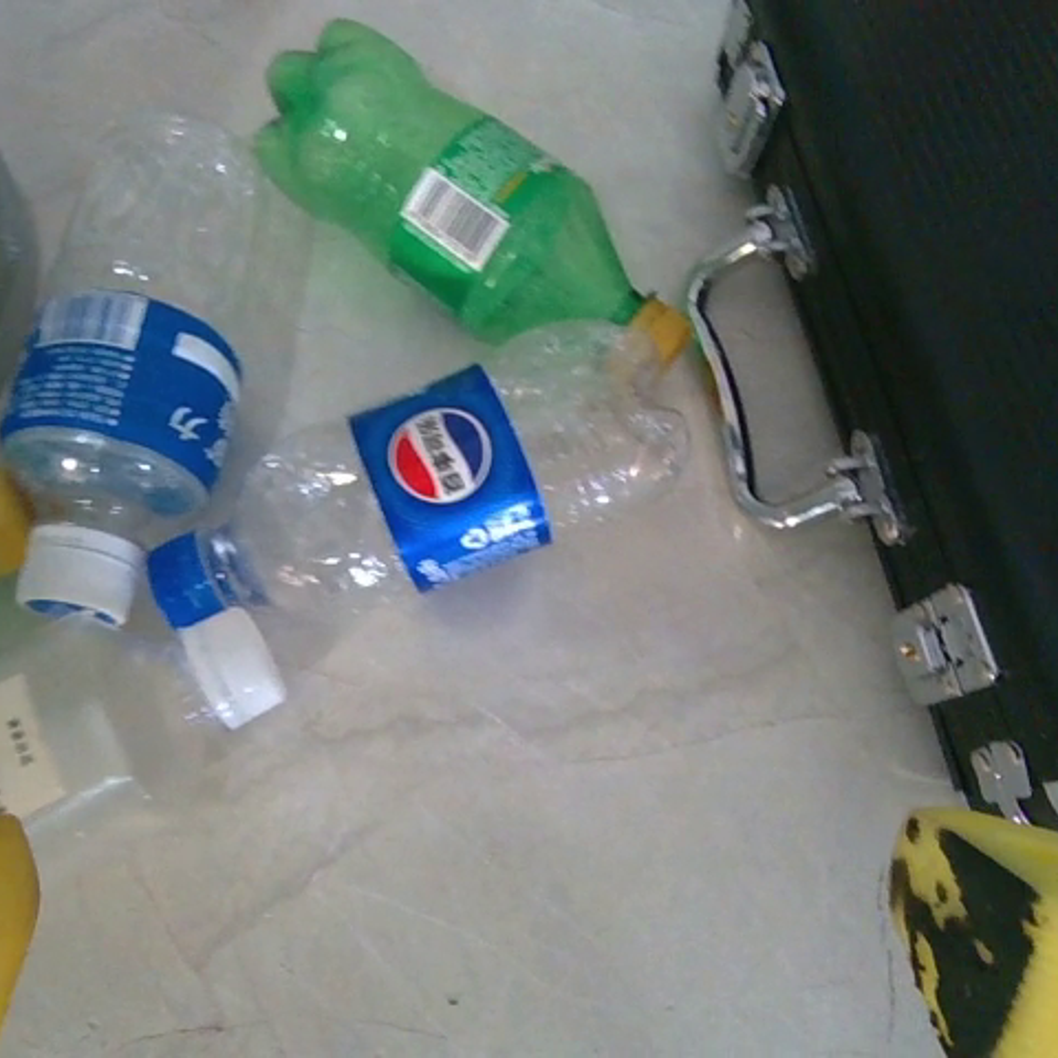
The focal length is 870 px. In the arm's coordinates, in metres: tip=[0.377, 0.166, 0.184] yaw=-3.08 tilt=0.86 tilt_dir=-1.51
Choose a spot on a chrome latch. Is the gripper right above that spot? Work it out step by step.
Chrome latch: at (944, 649)
Where the gripper would land: (459, 883)
Error right in the picture ≈ 0.133 m
Error up in the picture ≈ 0.057 m
Picture right, in the arm's axes = (cos(yaw), sin(yaw)) = (cos(-3.08), sin(-3.08)) = (-0.998, -0.062)
Picture up, in the arm's axes = (-sin(yaw), cos(yaw)) = (0.062, -0.998)
Move = error right × picture right + error up × picture up = 0.133 × (-0.998, -0.062) + 0.057 × (0.062, -0.998) = (-0.129, -0.065) m
New position = tip + move = (0.377, 0.166) + (-0.129, -0.065) = (0.248, 0.101) m
Length of the move = √((-0.129)² + (-0.065)²) = 0.144 m
Lined up (within 0.02 m)? 0.144 ≥ 0.02, so no
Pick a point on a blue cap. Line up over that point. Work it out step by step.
Blue cap: at (179, 574)
Where the gripper would land: (459, 883)
Error right in the picture ≈ -0.078 m
Error up in the picture ≈ 0.081 m
Picture right, in the arm's axes = (cos(yaw), sin(yaw)) = (cos(-3.08), sin(-3.08)) = (-0.998, -0.062)
Picture up, in the arm's axes = (-sin(yaw), cos(yaw)) = (0.062, -0.998)
Move = error right × picture right + error up × picture up = -0.078 × (-0.998, -0.062) + 0.081 × (0.062, -0.998) = (0.083, -0.076) m
New position = tip + move = (0.377, 0.166) + (0.083, -0.076) = (0.460, 0.090) m
Length of the move = √(0.083² + (-0.076)²) = 0.113 m
Lined up before moving (within 0.02 m)? 0.113 ≥ 0.02, so no
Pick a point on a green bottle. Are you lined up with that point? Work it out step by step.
Green bottle: at (439, 186)
Where the gripper would land: (459, 883)
Error right in the picture ≈ -0.004 m
Error up in the picture ≈ 0.197 m
Picture right, in the arm's axes = (cos(yaw), sin(yaw)) = (cos(-3.08), sin(-3.08)) = (-0.998, -0.062)
Picture up, in the arm's axes = (-sin(yaw), cos(yaw)) = (0.062, -0.998)
Move = error right × picture right + error up × picture up = -0.004 × (-0.998, -0.062) + 0.197 × (0.062, -0.998) = (0.016, -0.196) m
New position = tip + move = (0.377, 0.166) + (0.016, -0.196) = (0.393, -0.030) m
Length of the move = √(0.016² + (-0.196)²) = 0.197 m
Lined up (within 0.02 m)? 0.197 ≥ 0.02, so no
